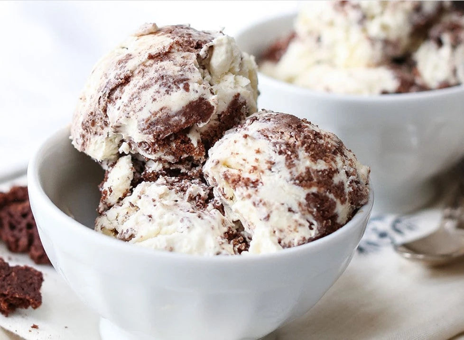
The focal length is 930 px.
| the ice cream scoop @ (165,95) distance from the bowl rim @ (162,254) | 5.7 cm |
| the ice cream scoop @ (165,95) physical width | 6.4 cm |
| the bowl rim @ (162,254) real-world length | 10.1 cm |
